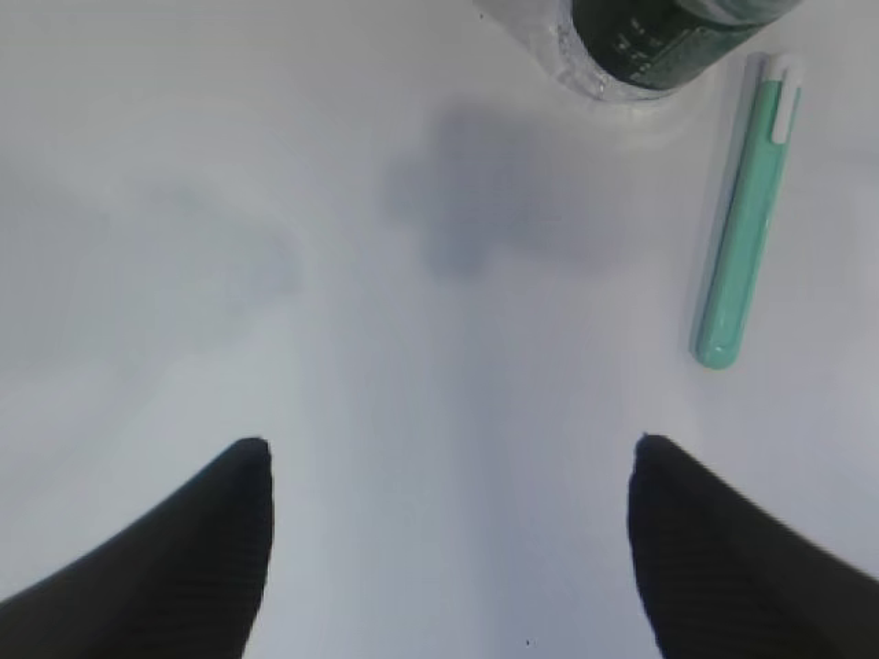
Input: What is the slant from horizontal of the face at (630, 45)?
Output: 89 degrees
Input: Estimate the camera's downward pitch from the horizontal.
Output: 83 degrees
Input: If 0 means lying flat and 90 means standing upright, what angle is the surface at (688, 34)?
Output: 88 degrees
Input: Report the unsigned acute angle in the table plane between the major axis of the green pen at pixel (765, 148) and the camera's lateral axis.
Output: 77 degrees
